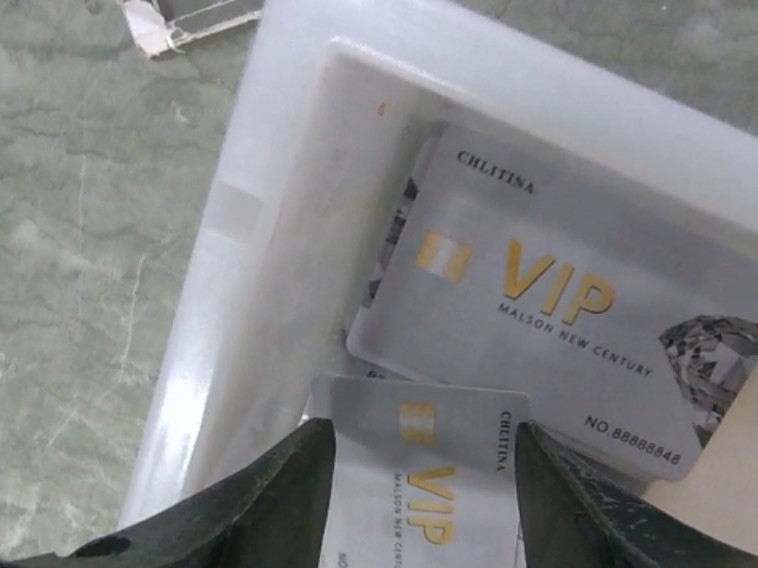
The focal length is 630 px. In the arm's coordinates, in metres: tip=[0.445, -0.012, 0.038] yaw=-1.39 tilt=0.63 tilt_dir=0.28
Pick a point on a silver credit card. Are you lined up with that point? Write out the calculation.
Silver credit card: pixel (430, 517)
Spot straight below the gripper: (434, 434)
Error right in the image ≈ -0.001 m
Error up in the image ≈ -0.024 m
Image right, in the arm's axes = (cos(yaw), sin(yaw)) = (cos(-1.39), sin(-1.39)) = (0.180, -0.984)
Image up, in the arm's axes = (-sin(yaw), cos(yaw)) = (0.984, 0.180)
Move = error right * image right + error up * image up = -0.001 * (0.180, -0.984) + (-0.024) * (0.984, 0.180) = (-0.024, -0.003) m
New position = tip + move = (0.445, -0.012) + (-0.024, -0.003) = (0.421, -0.015) m
Length of the move = sqrt((-0.024)^2 + (-0.003)^2) = 0.024 m
Lined up (within 0.02 m)? 0.024 >= 0.02, so no
